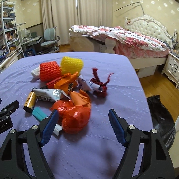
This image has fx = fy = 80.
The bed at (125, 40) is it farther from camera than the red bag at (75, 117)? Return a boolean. True
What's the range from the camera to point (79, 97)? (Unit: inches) 7.0 in.
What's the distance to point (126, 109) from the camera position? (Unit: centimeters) 16.9 cm.
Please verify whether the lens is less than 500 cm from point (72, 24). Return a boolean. True
